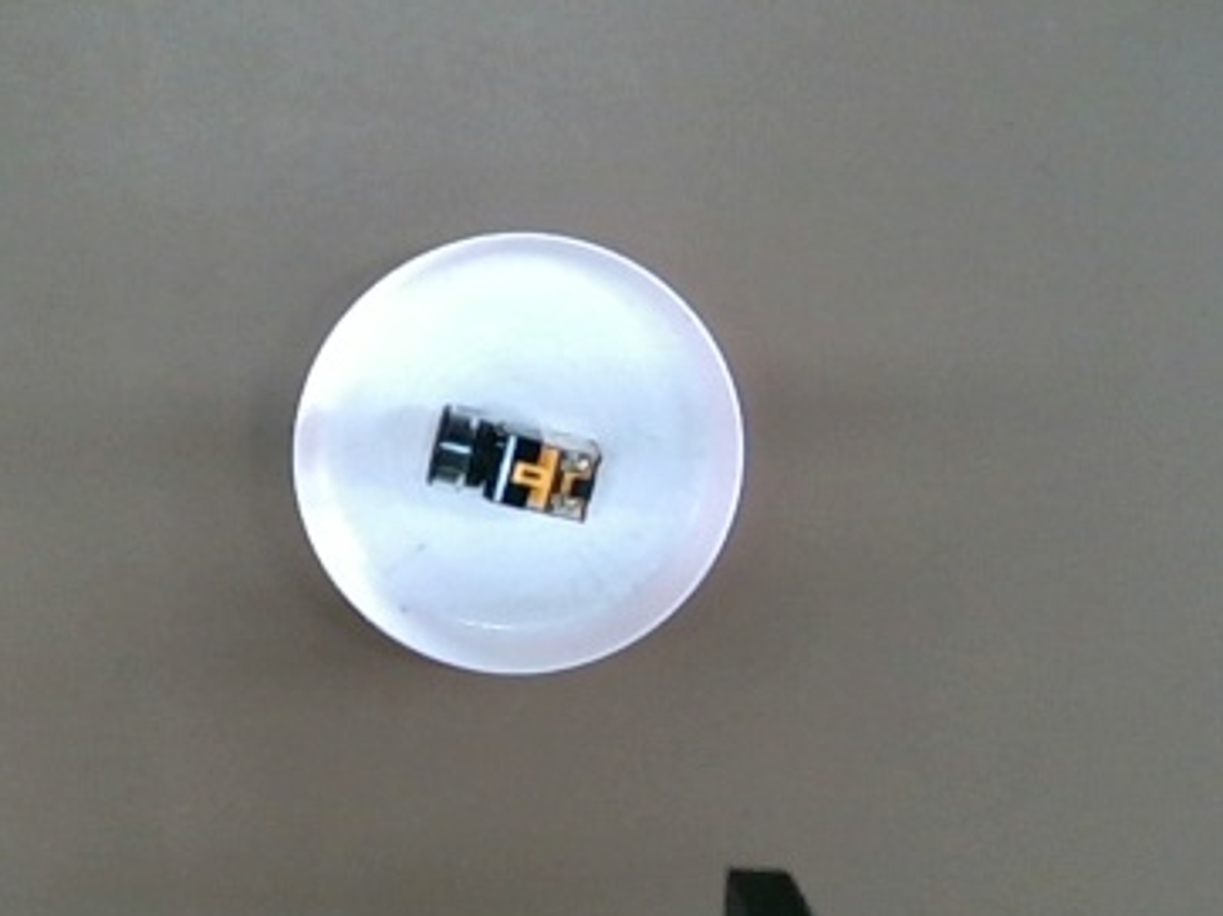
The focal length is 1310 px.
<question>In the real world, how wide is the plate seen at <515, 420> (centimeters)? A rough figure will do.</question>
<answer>18</answer>
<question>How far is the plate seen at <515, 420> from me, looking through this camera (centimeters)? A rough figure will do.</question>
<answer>55</answer>
